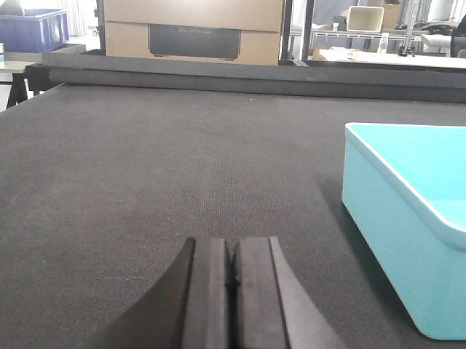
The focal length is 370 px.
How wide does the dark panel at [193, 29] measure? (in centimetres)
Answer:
7.3 centimetres
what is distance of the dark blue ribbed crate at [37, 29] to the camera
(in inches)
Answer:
59.9 inches
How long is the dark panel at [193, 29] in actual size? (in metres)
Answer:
0.237 metres
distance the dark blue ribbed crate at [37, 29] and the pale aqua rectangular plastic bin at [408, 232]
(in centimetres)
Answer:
161.8 centimetres
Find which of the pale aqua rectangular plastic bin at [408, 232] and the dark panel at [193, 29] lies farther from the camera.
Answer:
The dark panel
